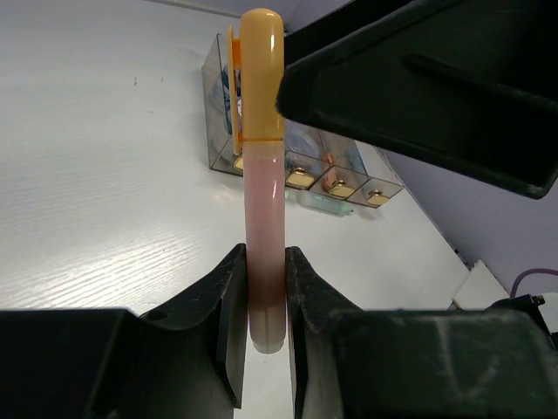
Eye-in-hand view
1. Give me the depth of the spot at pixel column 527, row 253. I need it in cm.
About 66 cm
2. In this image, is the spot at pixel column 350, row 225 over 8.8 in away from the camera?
Yes
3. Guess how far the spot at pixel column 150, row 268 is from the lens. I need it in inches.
About 13 in
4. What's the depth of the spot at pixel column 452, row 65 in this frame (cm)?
About 9 cm
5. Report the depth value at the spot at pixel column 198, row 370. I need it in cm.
About 5 cm
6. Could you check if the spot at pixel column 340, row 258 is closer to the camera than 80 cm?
Yes
